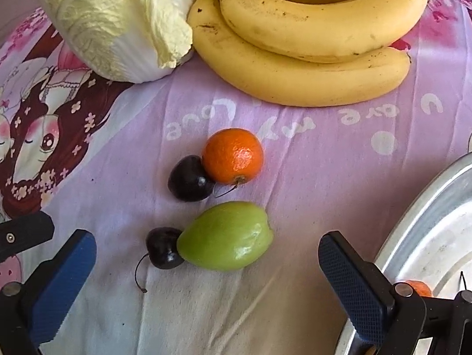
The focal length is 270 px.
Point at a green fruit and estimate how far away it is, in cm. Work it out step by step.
Pixel: (225, 241)
Opposite edges: (185, 260), (267, 215)
Span in the image = sqrt((267 - 185)^2 + (260 - 215)^2) = 94 px
Real span: about 5.2 cm
Depth = focal length * real span / span in the image = 270 * 5.2 / 94 = 14.9 cm
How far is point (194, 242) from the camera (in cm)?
14.2
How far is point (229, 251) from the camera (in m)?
0.136
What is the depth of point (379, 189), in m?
0.140
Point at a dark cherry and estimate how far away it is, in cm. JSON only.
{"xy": [164, 248], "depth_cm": 15.5}
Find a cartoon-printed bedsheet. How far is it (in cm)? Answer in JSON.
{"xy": [309, 115], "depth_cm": 17.9}
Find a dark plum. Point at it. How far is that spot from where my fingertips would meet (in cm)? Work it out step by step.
Where the fingertips would meet: at (207, 226), depth: about 12.9 cm
Dark plum: at (190, 178), depth: about 16.6 cm
Ahead = object depth - fingertip depth = 16.6 - 12.9 = 3.7 cm
Right of the fingertips: about -1.0 cm
Down from the fingertips: about -2.0 cm
Straight-line distance = sqrt(ahead^2 + right^2 + down^2) = sqrt(3.7^2 + (-1.0)^2 + (-2.0)^2) = 4.3 cm
